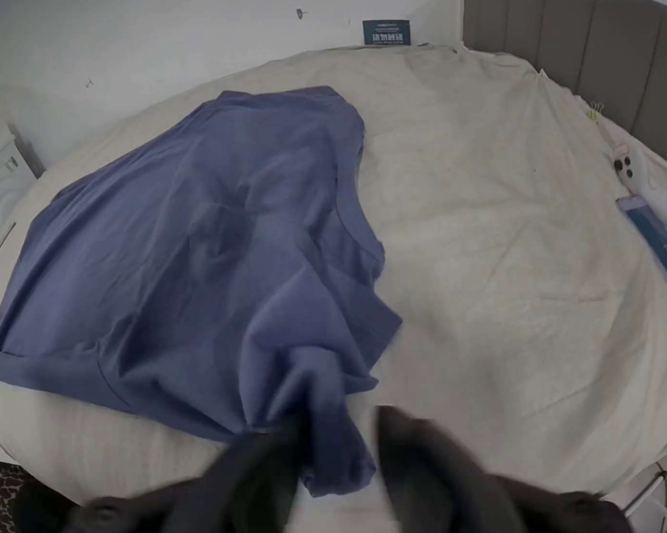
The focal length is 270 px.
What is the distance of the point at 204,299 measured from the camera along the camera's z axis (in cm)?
18.6

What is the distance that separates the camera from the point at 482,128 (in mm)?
272

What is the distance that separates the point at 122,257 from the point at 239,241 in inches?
5.74

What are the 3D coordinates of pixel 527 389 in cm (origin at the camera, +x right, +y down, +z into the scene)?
(11.3, 6.9, 12.1)

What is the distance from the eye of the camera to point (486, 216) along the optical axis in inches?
7.71

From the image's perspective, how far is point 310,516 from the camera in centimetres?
10.4

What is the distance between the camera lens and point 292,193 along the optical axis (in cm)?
22.9

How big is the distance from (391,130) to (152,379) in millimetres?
327

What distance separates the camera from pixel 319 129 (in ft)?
0.946

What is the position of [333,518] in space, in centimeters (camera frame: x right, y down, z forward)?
(-0.2, 13.0, 10.2)

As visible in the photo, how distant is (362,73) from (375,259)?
0.448 m

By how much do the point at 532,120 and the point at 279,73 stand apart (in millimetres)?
575

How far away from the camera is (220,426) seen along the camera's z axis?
5.61 inches

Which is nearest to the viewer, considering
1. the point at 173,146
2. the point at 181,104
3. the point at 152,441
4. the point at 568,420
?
the point at 568,420

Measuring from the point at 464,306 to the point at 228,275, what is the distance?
0.164 m

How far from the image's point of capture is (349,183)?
9.15 inches

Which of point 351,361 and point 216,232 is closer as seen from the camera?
point 351,361

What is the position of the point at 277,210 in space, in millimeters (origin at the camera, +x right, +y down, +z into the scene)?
(-46, -47, 220)

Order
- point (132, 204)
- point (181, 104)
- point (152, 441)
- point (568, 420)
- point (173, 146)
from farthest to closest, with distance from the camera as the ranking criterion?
point (181, 104) → point (173, 146) → point (132, 204) → point (152, 441) → point (568, 420)

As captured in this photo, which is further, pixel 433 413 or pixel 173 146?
pixel 173 146

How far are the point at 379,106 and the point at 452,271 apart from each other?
271 mm

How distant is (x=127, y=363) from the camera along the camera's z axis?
6.15 inches

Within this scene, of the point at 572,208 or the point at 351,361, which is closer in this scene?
the point at 351,361
